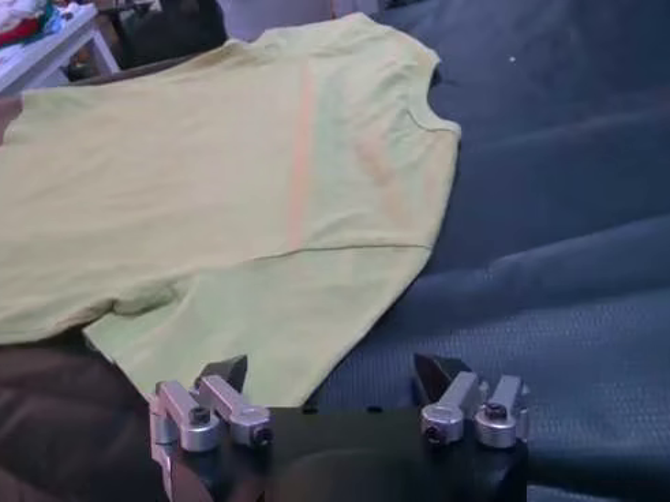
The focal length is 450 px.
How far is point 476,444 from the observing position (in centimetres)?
15.1

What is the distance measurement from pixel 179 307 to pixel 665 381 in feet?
0.895

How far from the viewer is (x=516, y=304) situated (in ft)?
0.841

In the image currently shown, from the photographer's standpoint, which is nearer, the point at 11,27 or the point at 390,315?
the point at 390,315

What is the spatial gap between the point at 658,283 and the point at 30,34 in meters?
1.291

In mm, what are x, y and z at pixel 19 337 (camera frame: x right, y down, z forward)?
(-234, 64, 318)

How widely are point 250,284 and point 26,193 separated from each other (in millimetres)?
344

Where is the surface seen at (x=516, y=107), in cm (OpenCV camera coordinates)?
(15.5, -12.4, 39.7)

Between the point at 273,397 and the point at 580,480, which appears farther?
the point at 273,397

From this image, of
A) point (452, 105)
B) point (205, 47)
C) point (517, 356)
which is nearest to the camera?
point (517, 356)

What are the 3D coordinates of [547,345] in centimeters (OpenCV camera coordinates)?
(10.9, 4.9, 23.5)

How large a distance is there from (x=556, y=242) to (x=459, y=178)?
9.1cm

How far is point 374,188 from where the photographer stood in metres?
0.354

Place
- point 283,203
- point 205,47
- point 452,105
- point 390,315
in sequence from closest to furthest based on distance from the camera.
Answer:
point 390,315 → point 283,203 → point 452,105 → point 205,47

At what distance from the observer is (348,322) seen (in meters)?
0.269

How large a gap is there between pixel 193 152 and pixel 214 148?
25 millimetres

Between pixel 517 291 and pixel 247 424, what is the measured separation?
0.588ft

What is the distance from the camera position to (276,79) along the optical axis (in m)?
0.541

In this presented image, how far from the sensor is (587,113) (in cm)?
36.8

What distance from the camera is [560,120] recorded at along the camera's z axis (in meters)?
0.369

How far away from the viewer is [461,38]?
51.3 cm

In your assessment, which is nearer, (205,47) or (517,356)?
(517,356)

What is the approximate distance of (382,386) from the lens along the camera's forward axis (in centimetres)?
23.8
